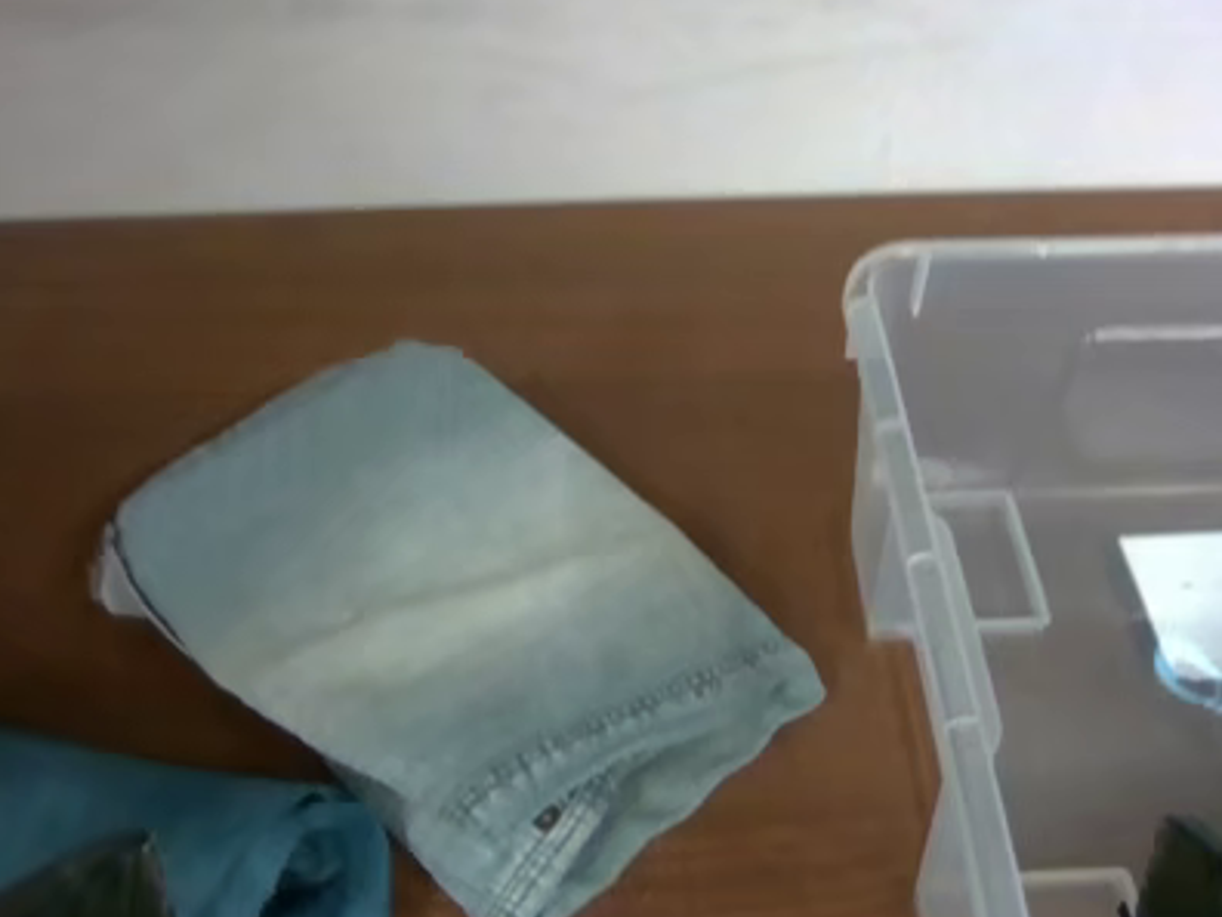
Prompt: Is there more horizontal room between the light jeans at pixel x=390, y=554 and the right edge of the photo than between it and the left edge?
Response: Yes

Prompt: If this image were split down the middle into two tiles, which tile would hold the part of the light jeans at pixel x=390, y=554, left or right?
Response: Left

